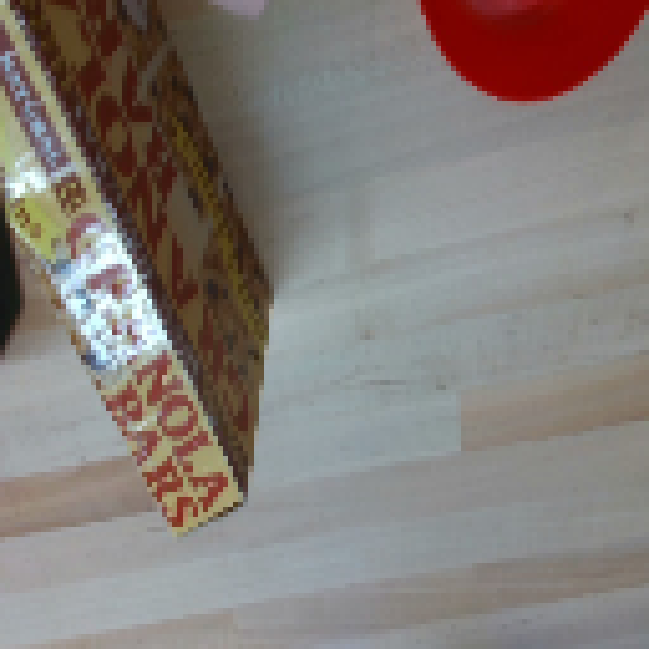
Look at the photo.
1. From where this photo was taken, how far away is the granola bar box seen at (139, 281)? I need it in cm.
23.6
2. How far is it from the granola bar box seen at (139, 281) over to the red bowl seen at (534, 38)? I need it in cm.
20.8
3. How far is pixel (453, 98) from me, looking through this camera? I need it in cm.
33.4
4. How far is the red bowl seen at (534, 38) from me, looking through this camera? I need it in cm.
30.8
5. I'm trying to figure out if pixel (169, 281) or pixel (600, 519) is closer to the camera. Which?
pixel (169, 281)
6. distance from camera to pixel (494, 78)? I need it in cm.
30.1
